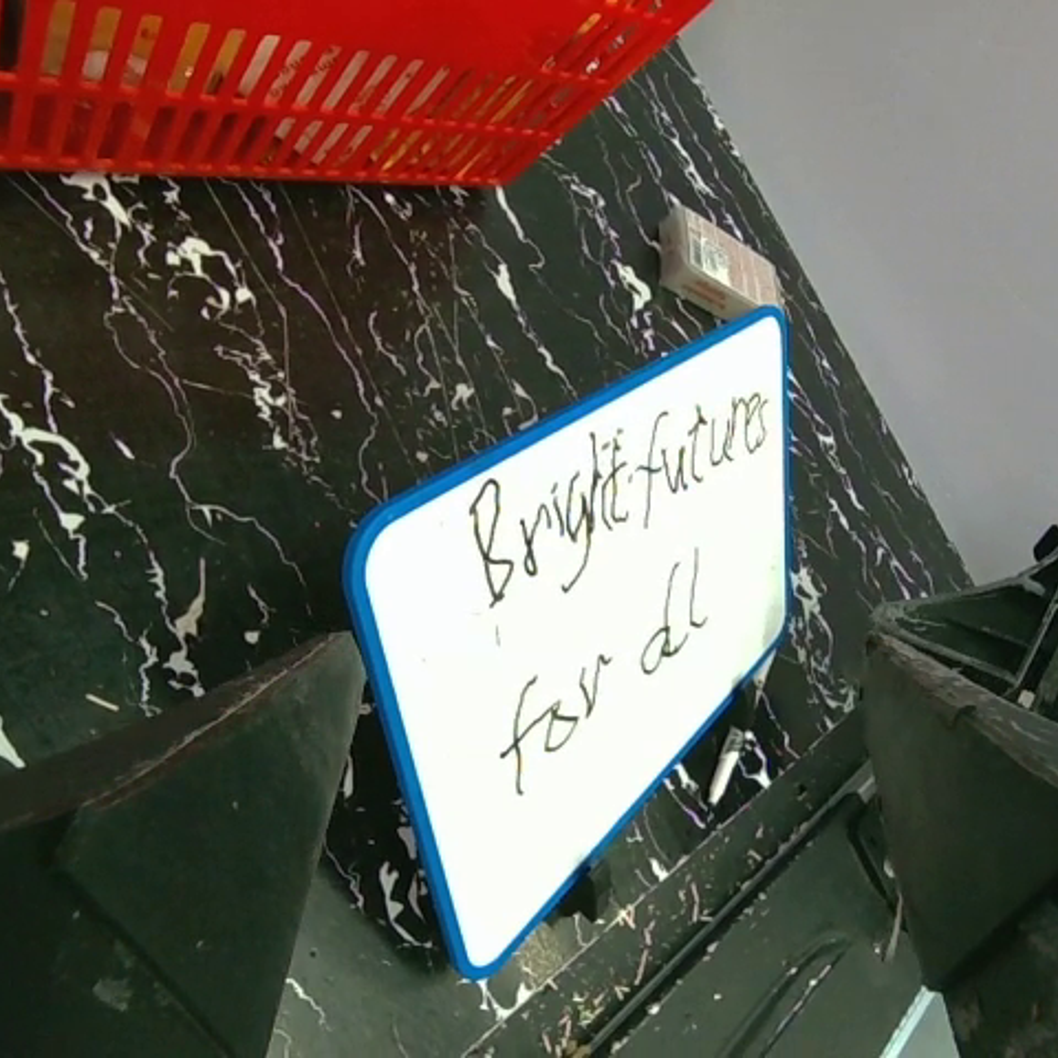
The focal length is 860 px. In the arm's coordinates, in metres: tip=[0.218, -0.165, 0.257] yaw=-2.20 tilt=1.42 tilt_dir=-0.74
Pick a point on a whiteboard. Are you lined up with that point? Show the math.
Whiteboard: at (567, 600)
Where the gripper would land, going straight down: (200, 842)
Gap right in the picture ≈ 0.093 m
Gap up in the picture ≈ 0.091 m
Picture right, in the arm's axes = (cos(yaw), sin(yaw)) = (cos(-2.20), sin(-2.20)) = (-0.589, -0.808)
Picture up, in the arm's axes = (-sin(yaw), cos(yaw)) = (0.808, -0.589)
Move = gap right × picture right + gap up × picture up = 0.093 × (-0.589, -0.808) + 0.091 × (0.808, -0.589) = (0.019, -0.129) m
Target = tip + move = (0.218, -0.165) + (0.019, -0.129) = (0.237, -0.294) m
Distance to move = √(0.019² + (-0.129)²) = 0.130 m
Lined up (within 0.02 m)? 0.130 ≥ 0.02, so no
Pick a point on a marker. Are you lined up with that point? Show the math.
Marker: at (748, 704)
Where the gripper would land, going straight down: (200, 842)
Gap right in the picture ≈ 0.302 m
Gap up in the picture ≈ 0.119 m
Picture right, in the arm's axes = (cos(yaw), sin(yaw)) = (cos(-2.20), sin(-2.20)) = (-0.589, -0.808)
Picture up, in the arm's axes = (-sin(yaw), cos(yaw)) = (0.808, -0.589)
Move = gap right × picture right + gap up × picture up = 0.302 × (-0.589, -0.808) + 0.119 × (0.808, -0.589) = (-0.082, -0.314) m
Target = tip + move = (0.218, -0.165) + (-0.082, -0.314) = (0.136, -0.479) m
Distance to move = √((-0.082)² + (-0.314)²) = 0.325 m
Lined up (within 0.02 m)? 0.325 ≥ 0.02, so no
